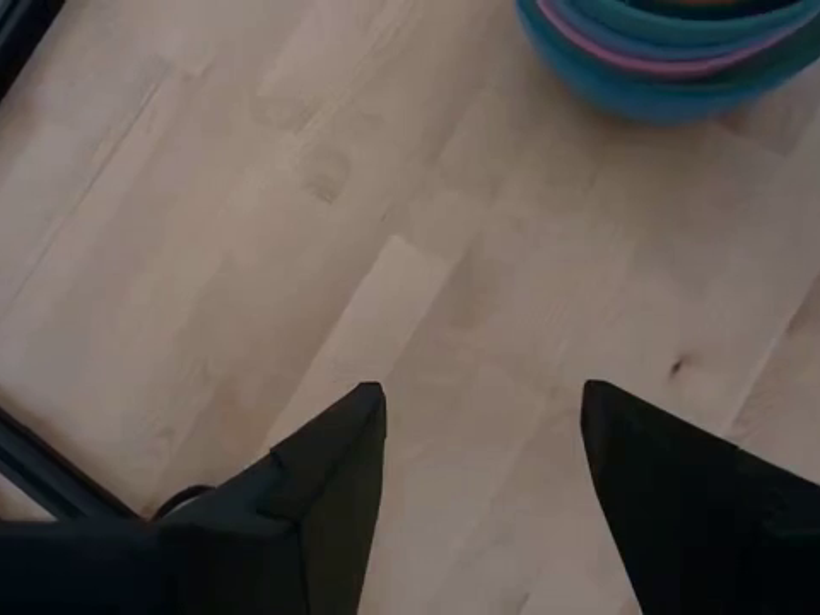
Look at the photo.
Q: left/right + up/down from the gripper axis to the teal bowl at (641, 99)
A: 3.2 in right, 2.4 in up
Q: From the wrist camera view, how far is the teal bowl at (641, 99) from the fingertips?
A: Approximately 7.9 in
